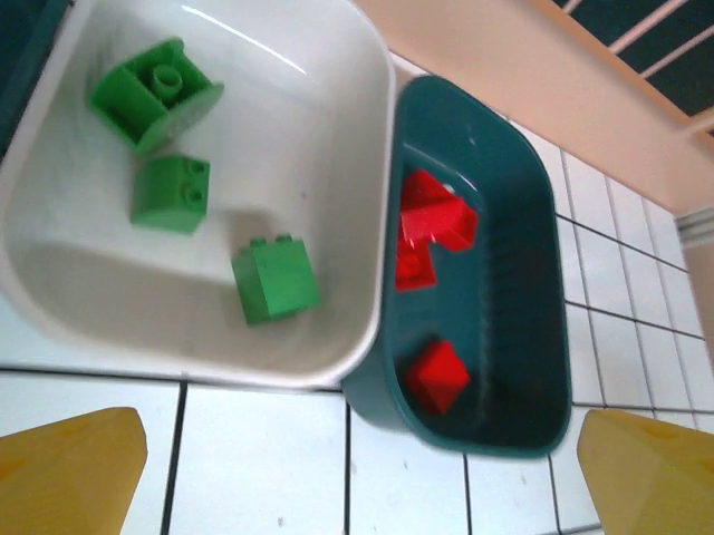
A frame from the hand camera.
> Would the part of the teal container seen at <497, 305> be in the half of this photo touching the neighbouring image if the neighbour went on the left?
1: yes 2: no
2
> To open up the sideways distance to the green lego seen at <152, 97>, should the arm shift left or right as seen by the wrist camera?
1: left 2: right
2
> Going sideways from the left border of the picture to the green lego seen at <152, 97>, would the path cross the small green plastic brick seen at <273, 273>'s horizontal position?
1: no 2: yes
1
> If this image were projected onto a see-through screen, is the teal container seen at <497, 305> on the right or left for viewers behind the screen?
1: right 2: left
2
